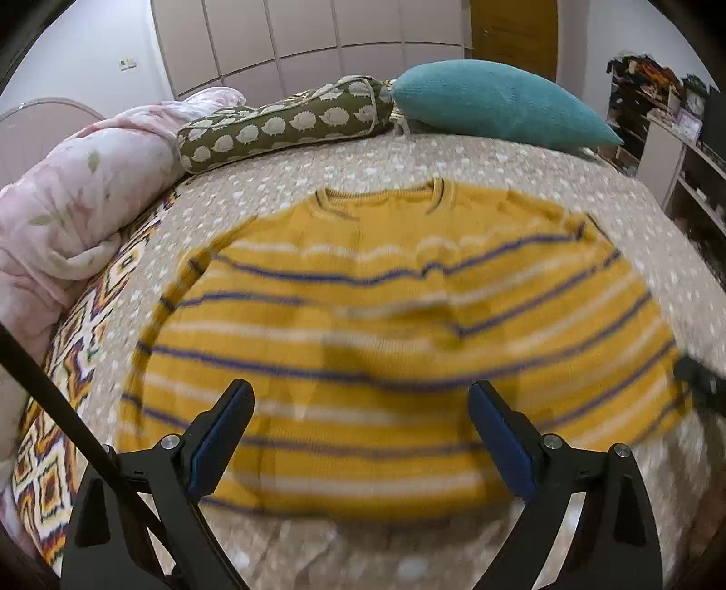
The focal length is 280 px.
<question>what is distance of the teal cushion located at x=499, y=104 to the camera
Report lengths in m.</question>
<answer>about 0.312 metres</answer>
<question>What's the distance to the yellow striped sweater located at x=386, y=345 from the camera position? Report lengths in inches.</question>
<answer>about 5.3 inches</answer>
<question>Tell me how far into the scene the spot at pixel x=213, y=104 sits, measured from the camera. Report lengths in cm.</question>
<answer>about 62.9 centimetres</answer>
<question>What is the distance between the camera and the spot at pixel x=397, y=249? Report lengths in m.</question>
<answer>about 0.180 metres</answer>
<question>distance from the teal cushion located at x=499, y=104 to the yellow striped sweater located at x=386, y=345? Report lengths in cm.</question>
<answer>about 42.8 centimetres</answer>
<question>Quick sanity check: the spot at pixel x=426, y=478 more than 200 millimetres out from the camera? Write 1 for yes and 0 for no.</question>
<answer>0</answer>
